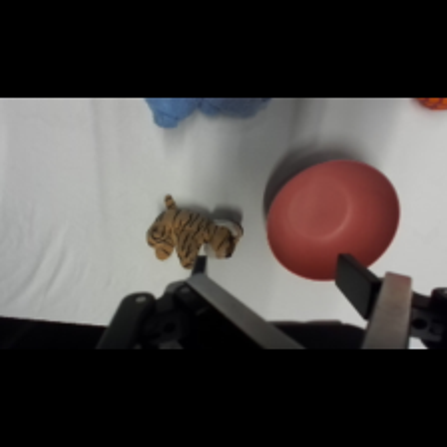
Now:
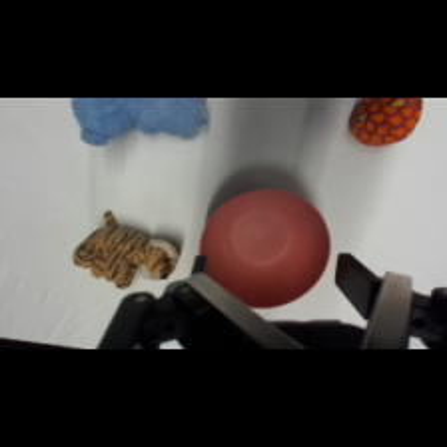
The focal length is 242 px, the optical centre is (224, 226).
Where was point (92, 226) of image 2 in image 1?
[157, 210]
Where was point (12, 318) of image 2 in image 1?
[79, 302]
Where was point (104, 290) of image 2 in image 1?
[166, 272]
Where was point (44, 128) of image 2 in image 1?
[107, 117]
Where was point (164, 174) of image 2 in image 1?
[223, 155]
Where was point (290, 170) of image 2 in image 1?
[351, 142]
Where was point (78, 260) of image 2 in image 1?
[153, 241]
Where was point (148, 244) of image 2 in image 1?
[212, 224]
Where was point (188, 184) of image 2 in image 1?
[247, 163]
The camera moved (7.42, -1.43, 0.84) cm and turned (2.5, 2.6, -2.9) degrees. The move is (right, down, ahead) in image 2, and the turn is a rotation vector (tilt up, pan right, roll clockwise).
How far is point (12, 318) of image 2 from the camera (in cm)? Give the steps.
Match in image 1: (79, 302)
Lens distortion: small
Without the rotation = (79, 302) rotated by (-2.5, -2.6, 2.9) degrees = (57, 308)
Disparity in x = 57 - 12 = 45 px
Pixels from centre = 57 - 224 = -167 px
Depth = (focal length * move right - pixels from centre * move ahead) / disparity = (242 * 7.42 - (-167) * 0.84) / 45 = (1795.64 - (-140.28)) / 45 = 1935.92 / 45 = 43.0 cm
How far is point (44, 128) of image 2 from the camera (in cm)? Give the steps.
Match in image 1: (107, 117)
Lens distortion: small
Without the rotation = (107, 117) rotated by (-2.5, -2.6, 2.9) degrees = (101, 121)
Disparity in x = 101 - 44 = 57 px
Pixels from centre = 101 - 224 = -123 px
Depth = (focal length * move right - pixels from centre * move ahead) / disparity = (242 * 7.42 - (-123) * 0.84) / 57 = (1795.64 - (-103.32)) / 57 = 1898.96 / 57 = 33.3 cm
